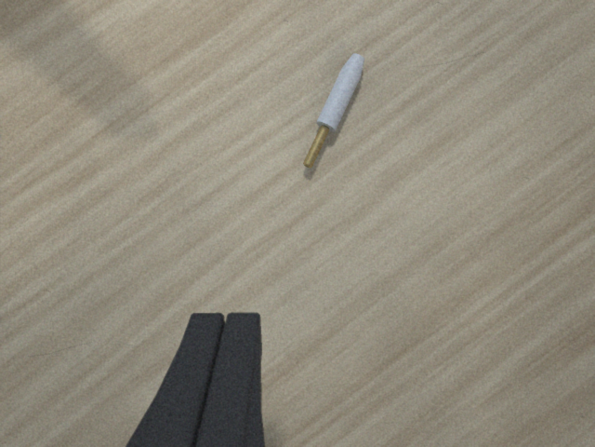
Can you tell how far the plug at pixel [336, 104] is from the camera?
156 mm
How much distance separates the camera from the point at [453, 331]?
161 mm
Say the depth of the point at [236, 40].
166 mm
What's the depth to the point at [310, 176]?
164 mm
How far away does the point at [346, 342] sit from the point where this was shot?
161 mm
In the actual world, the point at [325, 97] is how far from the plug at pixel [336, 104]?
11 mm
